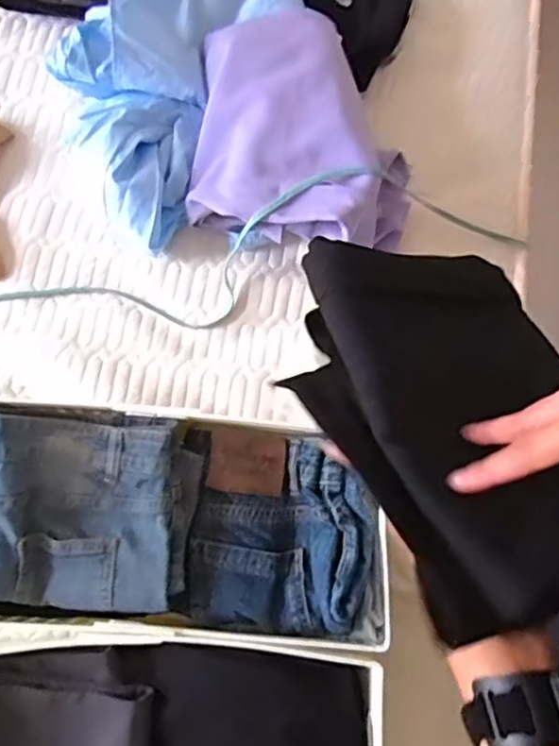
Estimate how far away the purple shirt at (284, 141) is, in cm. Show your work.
Edges: (302, 6), (304, 238)
Real size ≈ 27.4 cm
Size in pixels = sqrt((304 - 302)^2 + (238 - 6)^2) = 232 px
Focal length ≈ 640 px
Depth = focal length * real size / size in pixels = 640 * 27.4 / 232 = 75.6 cm
